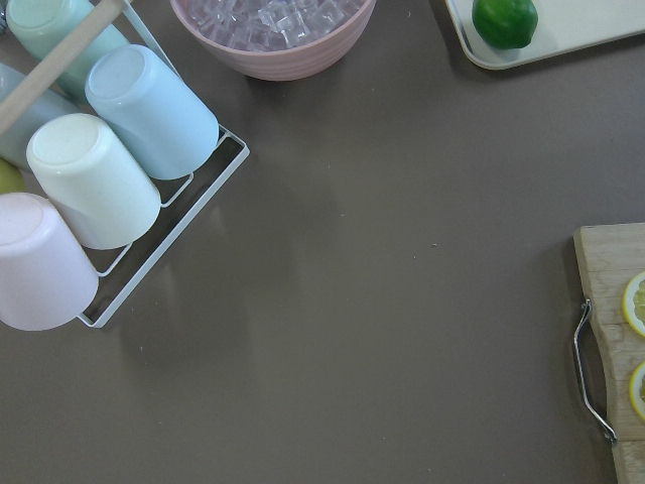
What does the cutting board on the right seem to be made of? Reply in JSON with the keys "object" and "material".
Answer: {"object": "cutting board", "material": "wood"}
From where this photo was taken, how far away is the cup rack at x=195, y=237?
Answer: Relative to the camera, the cup rack at x=195, y=237 sits at a depth of 45.0 centimetres.
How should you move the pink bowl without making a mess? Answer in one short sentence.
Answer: Keep it level and move it slowly so the clear cubes inside don't spill out.
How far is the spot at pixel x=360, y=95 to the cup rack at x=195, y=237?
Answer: Going straight from the spot at pixel x=360, y=95 to the cup rack at x=195, y=237 covers 21.7 centimetres.
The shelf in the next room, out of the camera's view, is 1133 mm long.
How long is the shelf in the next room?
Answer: 1133 mm long
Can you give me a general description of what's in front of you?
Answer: I'm looking down at a brownish-grey surface with a rack of upside-down pastel cups on the left and a pink bowl of clear, ice-like cubes at the top. A green lime-like fruit sits on a white tray at the top right, and a board with lemon slices is at the right edge. The middle of the surface is mostly empty.
